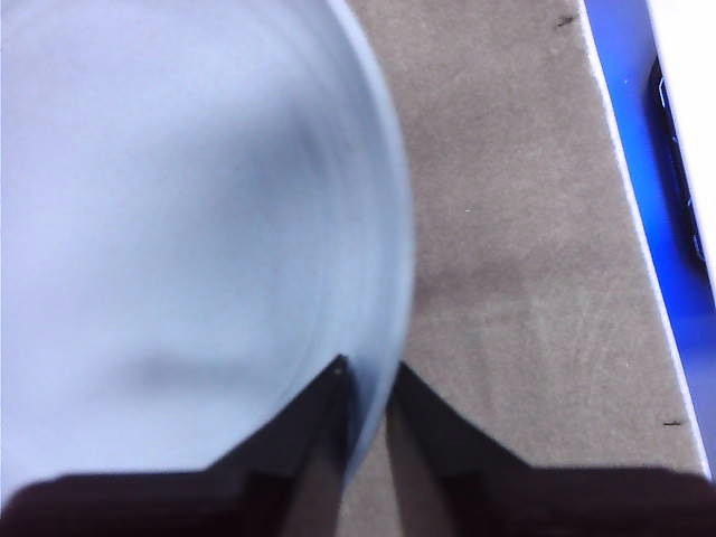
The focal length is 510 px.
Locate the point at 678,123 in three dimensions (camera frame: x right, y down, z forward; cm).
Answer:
(15.5, -7.2, 25.3)

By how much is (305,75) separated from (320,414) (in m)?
0.109

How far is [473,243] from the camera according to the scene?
309mm

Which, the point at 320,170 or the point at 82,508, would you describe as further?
the point at 320,170

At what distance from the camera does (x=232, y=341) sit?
164 millimetres

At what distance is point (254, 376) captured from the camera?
163 millimetres

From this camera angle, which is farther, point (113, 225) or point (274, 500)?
point (113, 225)

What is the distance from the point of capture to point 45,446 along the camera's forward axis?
0.165 meters

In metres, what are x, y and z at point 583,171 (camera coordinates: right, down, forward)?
(0.116, -0.052, 0.273)

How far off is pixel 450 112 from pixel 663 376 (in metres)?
0.188

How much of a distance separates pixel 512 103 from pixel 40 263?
0.241 m

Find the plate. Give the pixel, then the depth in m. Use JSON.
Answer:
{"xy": [169, 224], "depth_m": 0.164}

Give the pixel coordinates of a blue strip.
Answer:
[627, 67]

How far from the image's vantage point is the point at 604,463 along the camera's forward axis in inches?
11.51

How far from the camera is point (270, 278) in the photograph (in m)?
0.164

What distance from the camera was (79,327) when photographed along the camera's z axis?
0.166 meters

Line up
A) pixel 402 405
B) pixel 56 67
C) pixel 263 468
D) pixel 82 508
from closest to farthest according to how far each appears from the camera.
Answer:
pixel 82 508, pixel 263 468, pixel 402 405, pixel 56 67

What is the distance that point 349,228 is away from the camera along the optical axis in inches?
6.47
